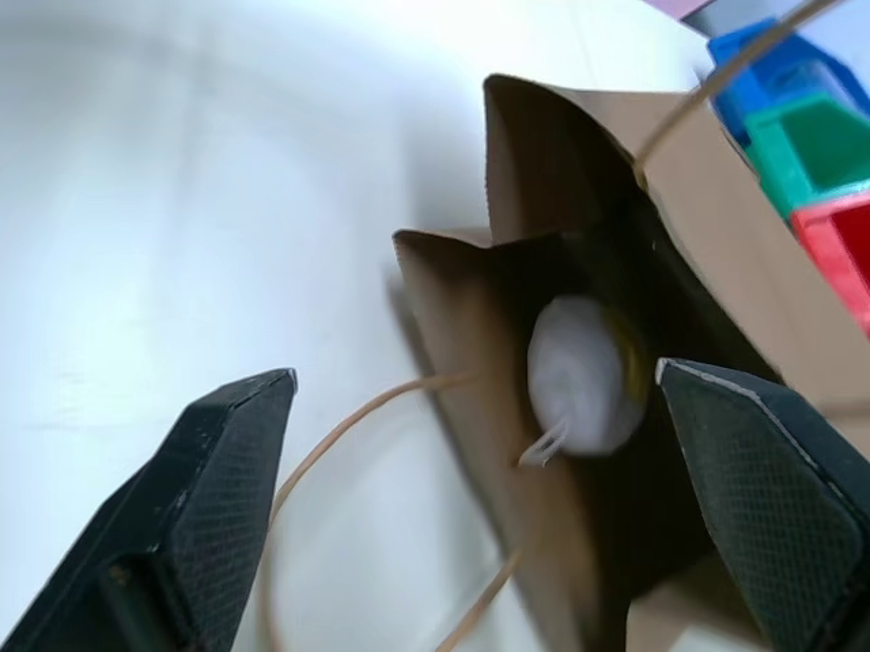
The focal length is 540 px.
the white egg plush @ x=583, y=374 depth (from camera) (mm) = 209
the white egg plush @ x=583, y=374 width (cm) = 4.8
